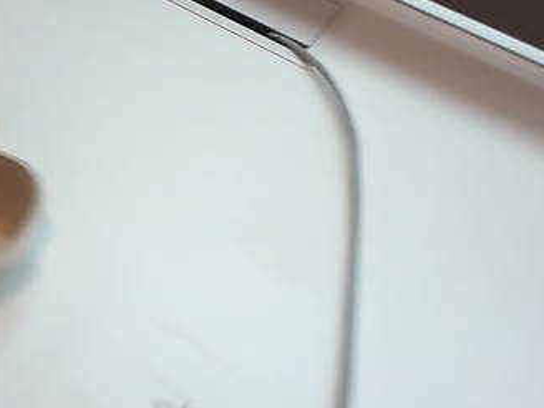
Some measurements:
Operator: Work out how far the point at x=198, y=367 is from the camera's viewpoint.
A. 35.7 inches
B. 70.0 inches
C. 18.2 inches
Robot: C.
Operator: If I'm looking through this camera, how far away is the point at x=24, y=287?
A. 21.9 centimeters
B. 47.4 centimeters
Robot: B.
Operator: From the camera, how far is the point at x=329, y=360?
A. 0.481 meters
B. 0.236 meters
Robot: A.
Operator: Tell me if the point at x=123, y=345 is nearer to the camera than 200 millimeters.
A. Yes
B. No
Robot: B.
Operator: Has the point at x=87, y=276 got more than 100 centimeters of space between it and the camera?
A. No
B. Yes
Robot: A.
